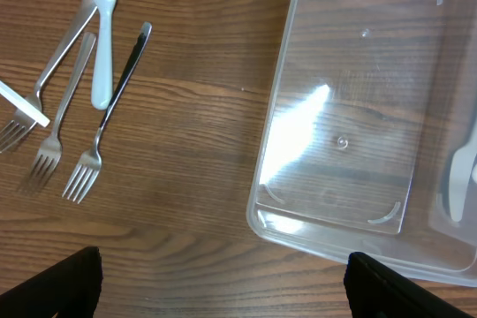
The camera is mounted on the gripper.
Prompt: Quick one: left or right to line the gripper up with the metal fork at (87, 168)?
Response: Left.

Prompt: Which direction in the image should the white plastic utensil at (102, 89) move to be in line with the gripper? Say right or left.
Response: Right.

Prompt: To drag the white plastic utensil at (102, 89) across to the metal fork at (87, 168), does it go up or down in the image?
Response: Down.

